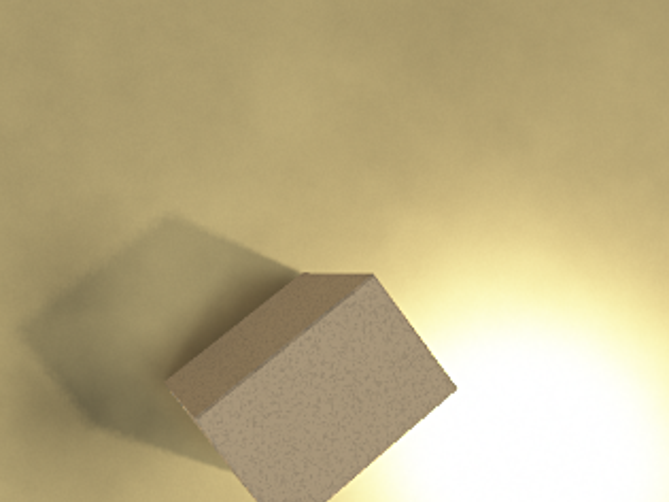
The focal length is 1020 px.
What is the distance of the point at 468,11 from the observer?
38.1 centimetres

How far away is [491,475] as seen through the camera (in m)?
0.38

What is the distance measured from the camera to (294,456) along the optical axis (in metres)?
0.27

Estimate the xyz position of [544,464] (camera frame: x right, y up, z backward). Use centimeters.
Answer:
(7.7, -7.8, -38.5)

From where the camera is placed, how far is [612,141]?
15.56 inches

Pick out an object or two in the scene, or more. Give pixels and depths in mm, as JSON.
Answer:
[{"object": "box", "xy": [311, 390], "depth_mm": 273}]

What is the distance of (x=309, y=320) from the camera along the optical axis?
0.919 ft

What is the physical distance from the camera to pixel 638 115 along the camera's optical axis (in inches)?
15.68

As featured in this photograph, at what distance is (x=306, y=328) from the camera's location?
0.898 ft

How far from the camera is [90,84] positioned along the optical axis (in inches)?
13.60
